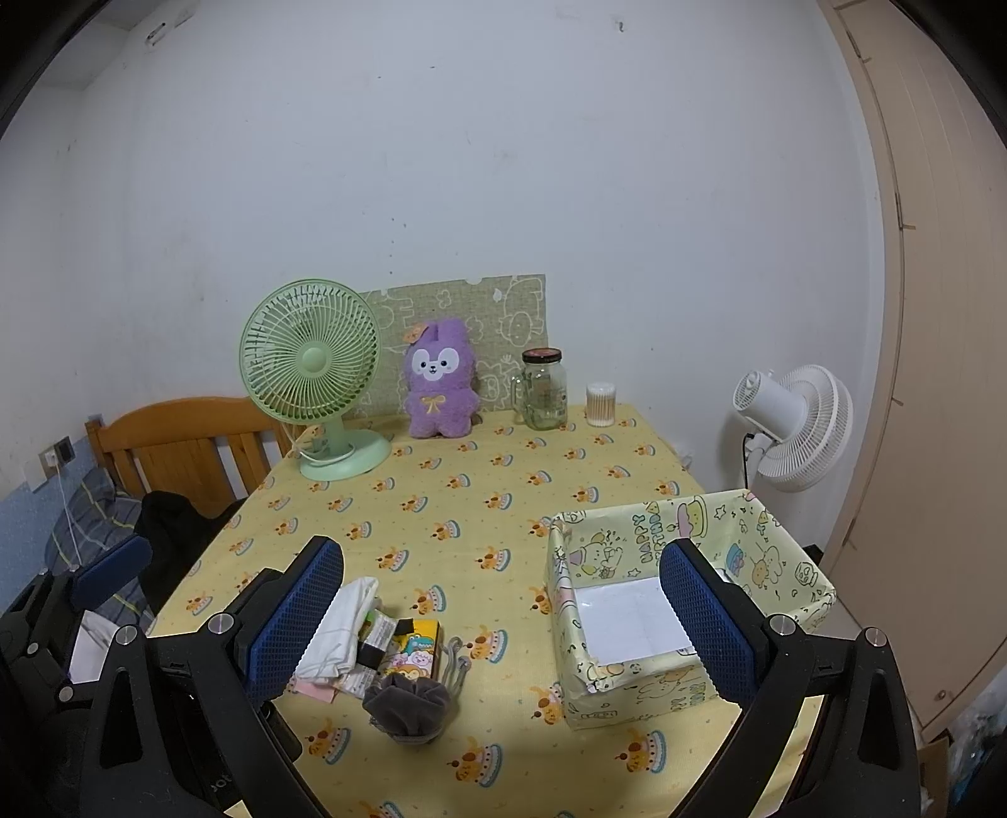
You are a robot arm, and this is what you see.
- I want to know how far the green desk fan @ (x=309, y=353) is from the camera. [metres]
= 0.471
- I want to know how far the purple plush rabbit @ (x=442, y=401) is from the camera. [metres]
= 0.687
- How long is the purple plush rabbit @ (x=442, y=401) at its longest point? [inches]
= 8.6
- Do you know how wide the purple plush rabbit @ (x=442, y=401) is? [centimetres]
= 12.2
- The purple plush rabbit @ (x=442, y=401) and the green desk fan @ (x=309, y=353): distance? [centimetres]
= 27.0
